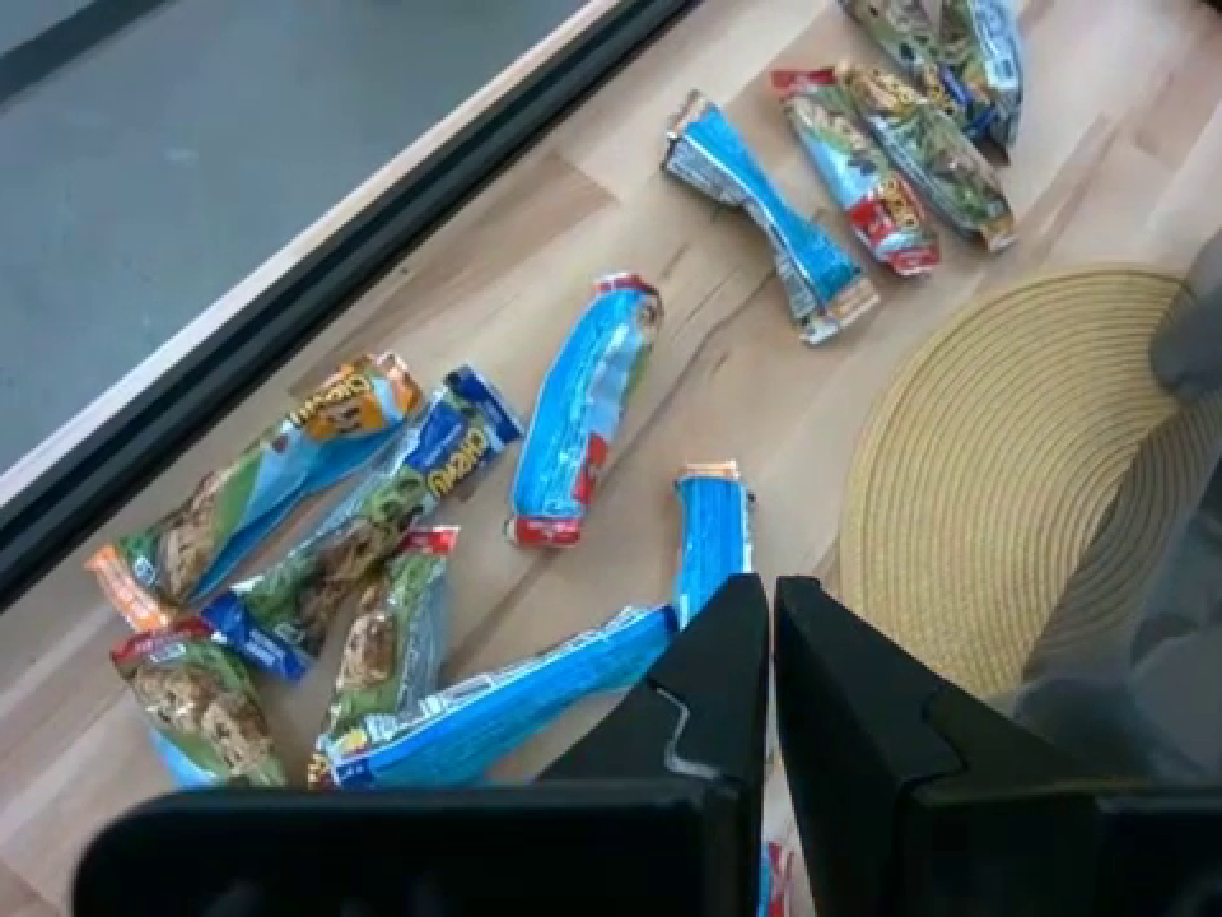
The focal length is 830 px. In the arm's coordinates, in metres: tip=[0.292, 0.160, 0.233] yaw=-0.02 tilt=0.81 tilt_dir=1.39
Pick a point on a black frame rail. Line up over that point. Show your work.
Black frame rail: pixel (6, 556)
Spot straight below the gripper: (624, 772)
Offset right in the picture ~ -0.221 m
Offset up in the picture ~ 0.066 m
Picture right, in the arm's axes = (cos(yaw), sin(yaw)) = (cos(-0.02), sin(-0.02)) = (1.000, -0.020)
Picture up, in the arm's axes = (-sin(yaw), cos(yaw)) = (0.020, 1.000)
Move = offset right * picture right + offset up * picture up = -0.221 * (1.000, -0.020) + 0.066 * (0.020, 1.000) = (-0.220, 0.070) m
Goal = tip + move = (0.292, 0.160) + (-0.220, 0.070) = (0.072, 0.230) m
Distance to move = sqrt((-0.220)**2 + 0.070**2) = 0.231 m
Already lined up (within 0.02 m)? 0.231 >= 0.02, so no
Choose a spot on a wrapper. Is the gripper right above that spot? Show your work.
Wrapper: pixel (831, 294)
Spot straight below the gripper: (624, 772)
Offset right in the picture ~ 0.087 m
Offset up in the picture ~ 0.208 m
Picture right, in the arm's axes = (cos(yaw), sin(yaw)) = (cos(-0.02), sin(-0.02)) = (1.000, -0.020)
Picture up, in the arm's axes = (-sin(yaw), cos(yaw)) = (0.020, 1.000)
Move = offset right * picture right + offset up * picture up = 0.087 * (1.000, -0.020) + 0.208 * (0.020, 1.000) = (0.091, 0.206) m
Goal = tip + move = (0.292, 0.160) + (0.091, 0.206) = (0.383, 0.366) m
Distance to move = sqrt(0.091**2 + 0.206**2) = 0.225 m
Lined up (within 0.02 m)? 0.225 >= 0.02, so no
